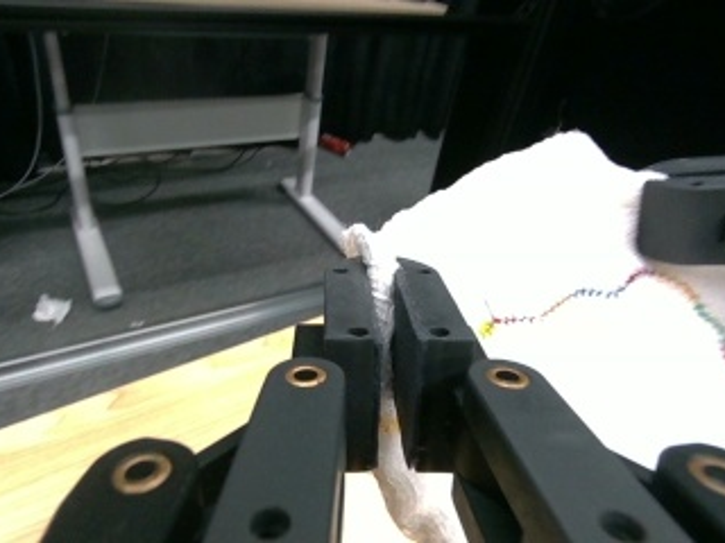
Can you tell how far point 420,71 is from the camera?
It's 2.33 meters away.

Next: point 354,505 or the cloth at 553,281, which is closer to the camera?
The cloth at 553,281 is nearer.

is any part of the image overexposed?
Yes, the white fabric on the right

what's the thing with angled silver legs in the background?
A table

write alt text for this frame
A black robot gripper pinches a white cloth with colorful stitching above a light wood surface.

